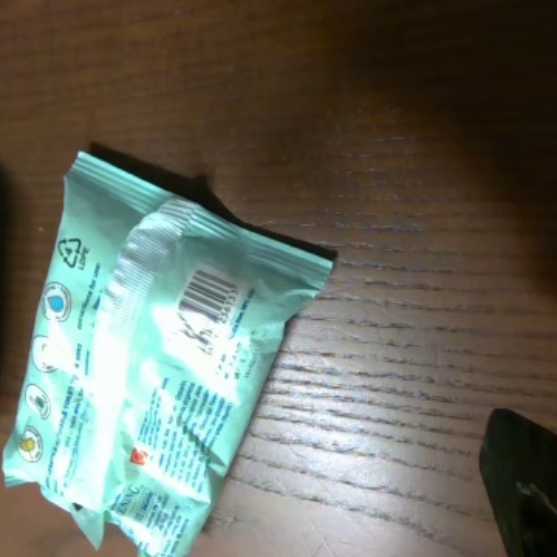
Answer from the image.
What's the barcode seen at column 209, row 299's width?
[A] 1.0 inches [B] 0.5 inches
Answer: B
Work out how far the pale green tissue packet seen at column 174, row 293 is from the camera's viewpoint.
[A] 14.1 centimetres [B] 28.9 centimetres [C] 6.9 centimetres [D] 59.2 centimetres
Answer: A
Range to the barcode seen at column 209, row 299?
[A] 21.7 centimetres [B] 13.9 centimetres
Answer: B
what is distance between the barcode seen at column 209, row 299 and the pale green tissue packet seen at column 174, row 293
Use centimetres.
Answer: 1.0 centimetres
